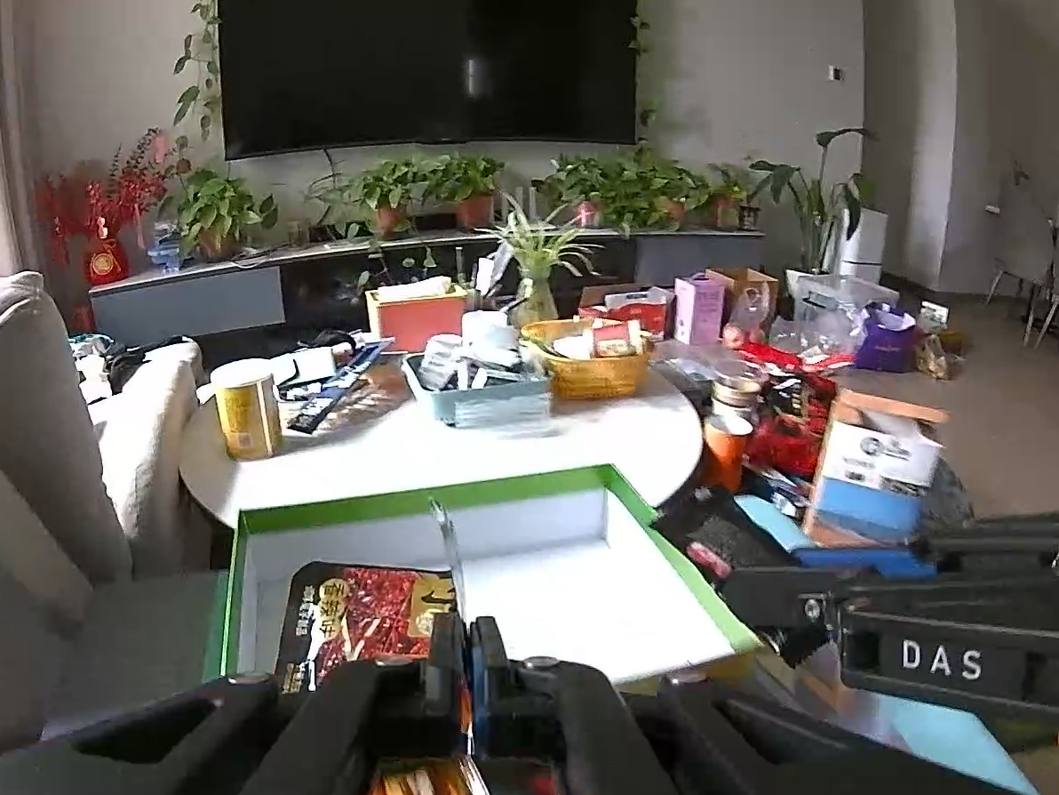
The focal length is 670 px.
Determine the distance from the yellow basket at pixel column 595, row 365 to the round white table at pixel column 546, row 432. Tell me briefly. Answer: I get 0.145 m.
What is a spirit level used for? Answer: A spirit level is used to check whether a surface is perfectly horizontal or vertical.
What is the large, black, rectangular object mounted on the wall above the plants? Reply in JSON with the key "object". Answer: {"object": "television"}
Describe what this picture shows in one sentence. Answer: A gripper reaches over an open green-edged box in a cluttered living room with a round white table, potted plants and a big wall-mounted screen.
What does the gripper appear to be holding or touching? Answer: A shiny, colourful food packet
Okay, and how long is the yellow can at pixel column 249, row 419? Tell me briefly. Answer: 0.130 m or so.
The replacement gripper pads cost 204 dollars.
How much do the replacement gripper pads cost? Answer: The replacement gripper pads cost 204 dollars.
